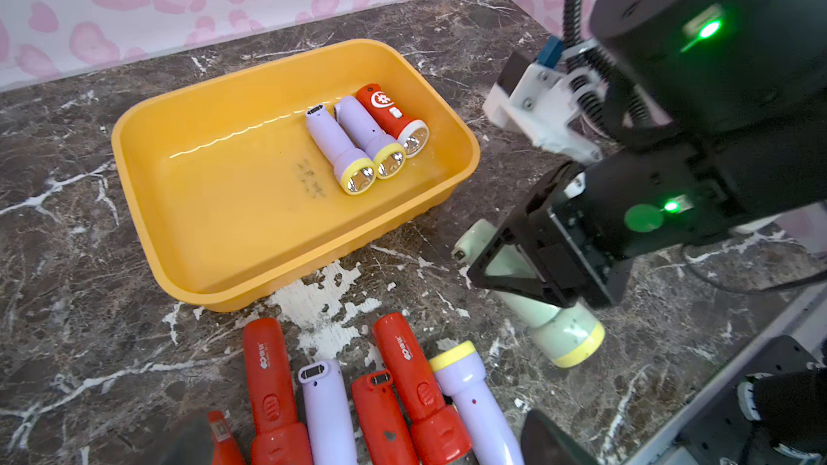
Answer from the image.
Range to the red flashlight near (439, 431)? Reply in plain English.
About 264 mm.
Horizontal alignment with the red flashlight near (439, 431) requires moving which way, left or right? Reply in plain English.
I'm going with right.
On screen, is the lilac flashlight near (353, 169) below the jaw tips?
No.
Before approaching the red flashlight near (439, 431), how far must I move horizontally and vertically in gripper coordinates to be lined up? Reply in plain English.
Move 59 mm to the right and 161 mm down.
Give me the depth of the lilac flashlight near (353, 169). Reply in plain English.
Maybe 373 mm.
